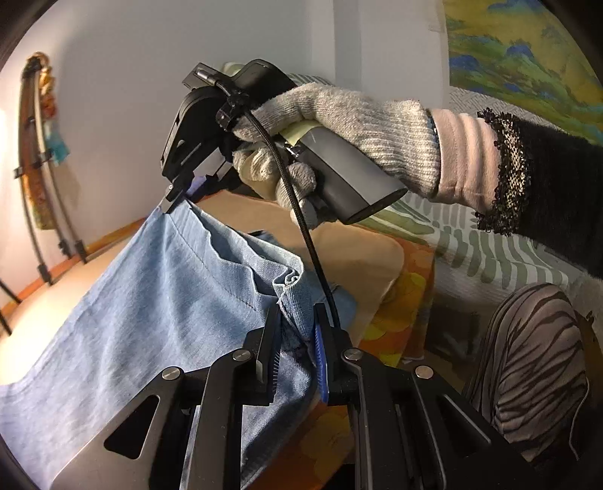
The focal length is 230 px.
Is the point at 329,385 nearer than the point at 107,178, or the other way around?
the point at 329,385

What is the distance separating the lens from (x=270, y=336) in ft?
0.285

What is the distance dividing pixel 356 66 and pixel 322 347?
1419 mm

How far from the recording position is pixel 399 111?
0.127 m

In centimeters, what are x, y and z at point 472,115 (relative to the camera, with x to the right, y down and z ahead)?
(100.8, -77.4, 86.6)

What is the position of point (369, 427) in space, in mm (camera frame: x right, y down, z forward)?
(18, 45, 43)

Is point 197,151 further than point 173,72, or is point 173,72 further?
point 173,72

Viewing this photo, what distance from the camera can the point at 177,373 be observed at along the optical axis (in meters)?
0.062

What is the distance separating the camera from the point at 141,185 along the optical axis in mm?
523

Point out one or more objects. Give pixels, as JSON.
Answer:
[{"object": "light blue denim pants", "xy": [158, 313]}]

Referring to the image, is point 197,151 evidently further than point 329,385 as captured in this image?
Yes

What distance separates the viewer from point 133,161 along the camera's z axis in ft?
1.554

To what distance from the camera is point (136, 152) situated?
18.54 inches

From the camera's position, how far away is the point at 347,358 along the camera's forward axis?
7.3 centimetres

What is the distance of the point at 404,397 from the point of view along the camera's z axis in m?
0.060

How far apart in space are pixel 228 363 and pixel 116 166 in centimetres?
62.4

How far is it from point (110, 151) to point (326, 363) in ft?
2.121

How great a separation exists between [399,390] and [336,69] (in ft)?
3.957
